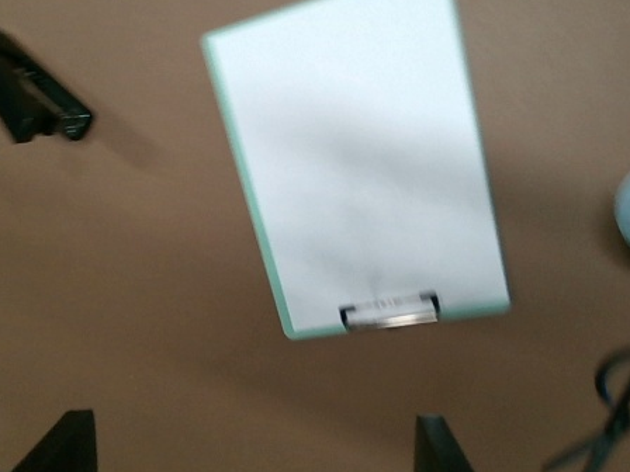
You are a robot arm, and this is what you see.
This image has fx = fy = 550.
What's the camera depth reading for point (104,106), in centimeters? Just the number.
54.1

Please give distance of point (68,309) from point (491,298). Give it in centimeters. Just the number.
46.1

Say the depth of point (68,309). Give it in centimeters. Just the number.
61.7

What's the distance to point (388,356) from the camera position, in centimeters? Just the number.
54.7

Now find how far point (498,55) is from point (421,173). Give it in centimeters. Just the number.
11.6

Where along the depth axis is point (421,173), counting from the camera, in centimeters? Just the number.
49.1

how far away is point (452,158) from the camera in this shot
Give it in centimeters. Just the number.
48.1

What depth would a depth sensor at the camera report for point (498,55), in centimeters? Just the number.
45.5

